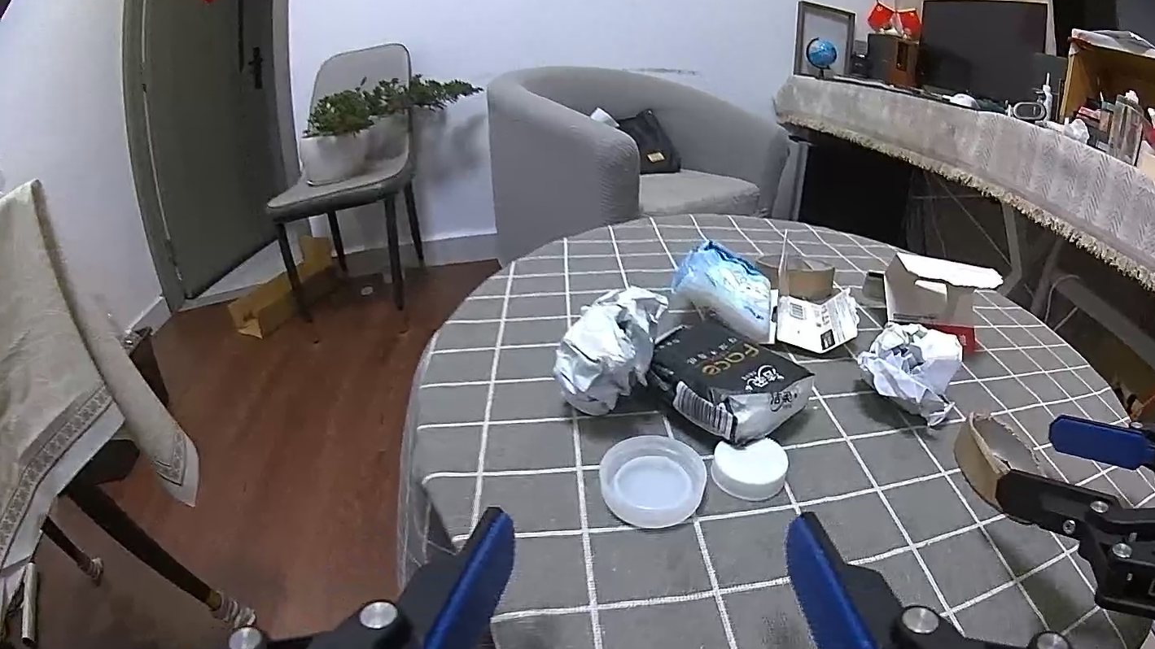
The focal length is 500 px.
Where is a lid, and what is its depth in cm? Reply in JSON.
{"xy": [653, 479], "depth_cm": 19.1}
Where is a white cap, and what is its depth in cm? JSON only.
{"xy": [753, 472], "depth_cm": 19.0}
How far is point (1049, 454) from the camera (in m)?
0.212
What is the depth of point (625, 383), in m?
0.209
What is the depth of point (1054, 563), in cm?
15.5
